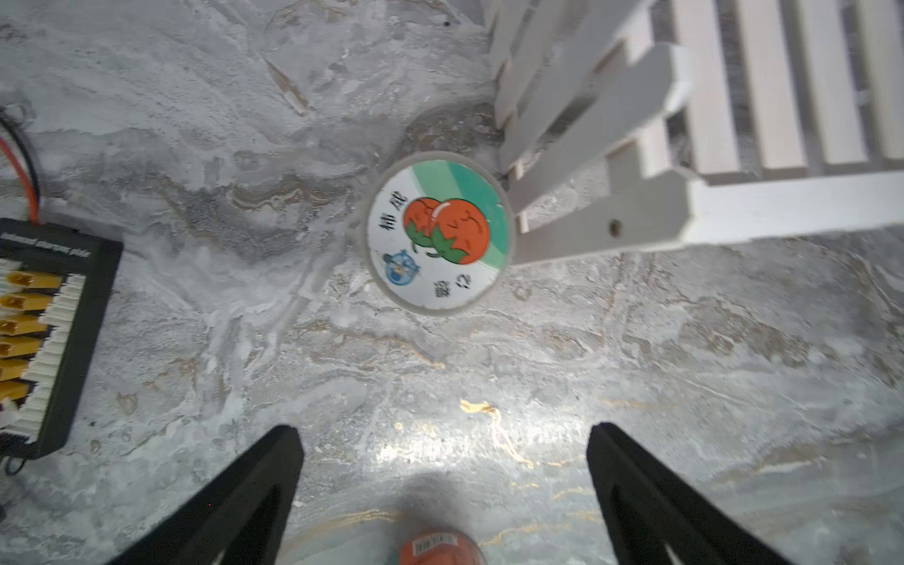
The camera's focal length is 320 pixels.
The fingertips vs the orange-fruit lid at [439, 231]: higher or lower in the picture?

lower

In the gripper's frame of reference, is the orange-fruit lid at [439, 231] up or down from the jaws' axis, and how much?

up 3 centimetres

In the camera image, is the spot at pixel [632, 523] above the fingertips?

no

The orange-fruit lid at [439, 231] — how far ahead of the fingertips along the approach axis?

9 centimetres

